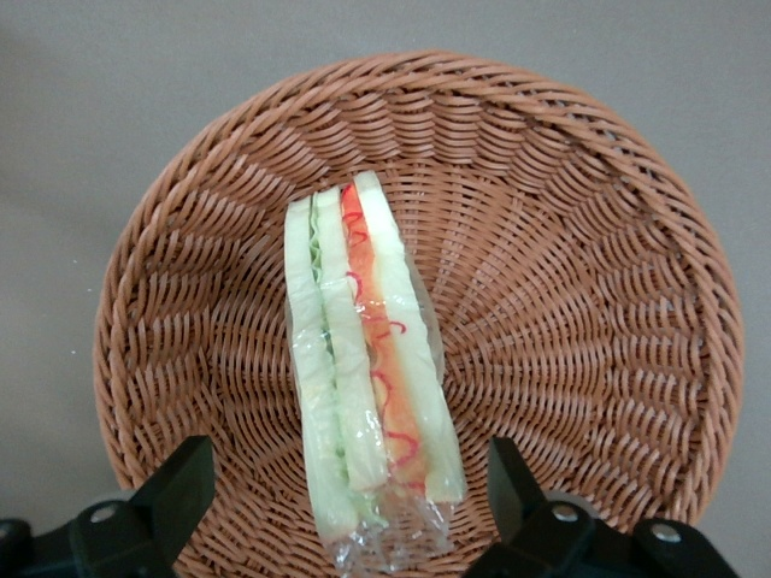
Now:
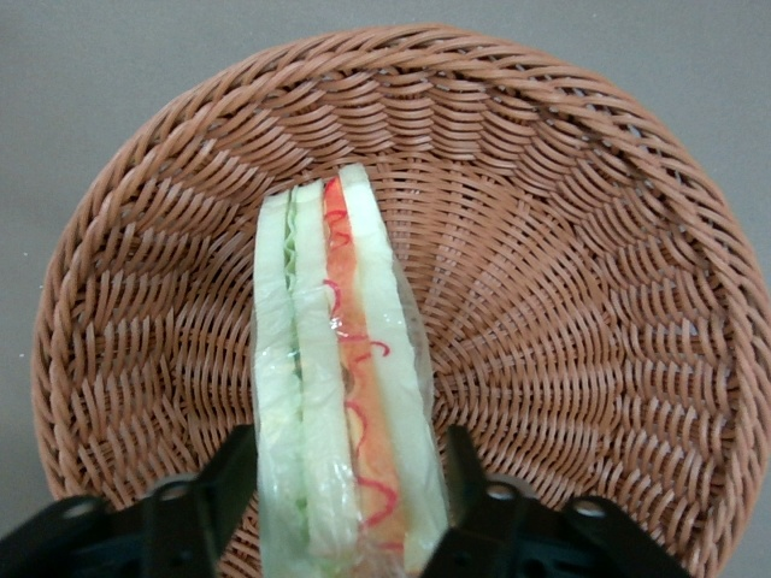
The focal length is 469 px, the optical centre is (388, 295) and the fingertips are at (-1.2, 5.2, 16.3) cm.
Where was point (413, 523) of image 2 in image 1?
[432, 464]
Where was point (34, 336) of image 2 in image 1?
[95, 330]
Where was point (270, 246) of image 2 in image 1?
[297, 245]
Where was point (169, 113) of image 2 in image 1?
[208, 134]
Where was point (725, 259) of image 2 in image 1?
[692, 242]
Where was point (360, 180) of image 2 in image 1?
[373, 185]
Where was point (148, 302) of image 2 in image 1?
[188, 300]
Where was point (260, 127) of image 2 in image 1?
[285, 142]
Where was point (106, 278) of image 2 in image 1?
[154, 279]
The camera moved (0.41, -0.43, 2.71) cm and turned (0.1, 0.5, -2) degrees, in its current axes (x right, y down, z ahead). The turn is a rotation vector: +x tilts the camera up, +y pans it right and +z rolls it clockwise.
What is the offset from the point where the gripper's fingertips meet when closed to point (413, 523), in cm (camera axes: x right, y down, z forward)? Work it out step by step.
Match in image 1: (432, 464)
Lens distortion: small
With the camera's turn undone = (432, 464) rotated by (-0.1, -0.5, 2) degrees = (422, 466)
Shift in y = 466 - 523 = -57 px
Pixels from centre = 466 - 295 = 171 px
Depth = (focal length × move down - pixels from centre × move ahead) / shift = (469 × (-0.43) - 171 × 2.71) / (-57) = (-201.67 - 463.41) / (-57) = -665.08 / (-57) = 11.7 cm
Right of the camera = (x - centre x) × depth / focal length = (413 - 388) × 11.7 / 469 = 0.6 cm
Down from the camera = (y - centre y) × depth / focal length = (523 - 295) × 11.7 / 469 = 5.7 cm
Offset = (right, down, depth) - fingertips = (0.6, 5.7, 11.7) - (-1.2, 5.2, 16.3) = (1.8, 0.5, -4.6) cm
Would the fingertips close on that exact spot? maybe
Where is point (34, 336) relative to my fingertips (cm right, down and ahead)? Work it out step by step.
Match in image 1: (95, 330)
Lens distortion: small
With the camera's turn undone = (95, 330) rotated by (-0.1, -0.5, 2) degrees = (88, 321)
Shift in x = 88 - 34 = 54 px
Pixels from centre = 88 - 388 = -300 px
Depth = (focal length × move right - pixels from centre × move ahead) / shift = (469 × 0.41 - (-300) × 2.71) / 54 = (192.29 - (-813)) / 54 = 1005.29 / 54 = 18.6 cm
Right of the camera = (x - centre x) × depth / focal length = (34 - 388) × 18.6 / 469 = -14.0 cm
Down from the camera = (y - centre y) × depth / focal length = (336 - 295) × 18.6 / 469 = 1.6 cm
Offset = (right, down, depth) - fingertips = (-14.0, 1.6, 18.6) - (-1.2, 5.2, 16.3) = (-12.8, -3.6, 2.3) cm
Would the fingertips close on that exact spot? no
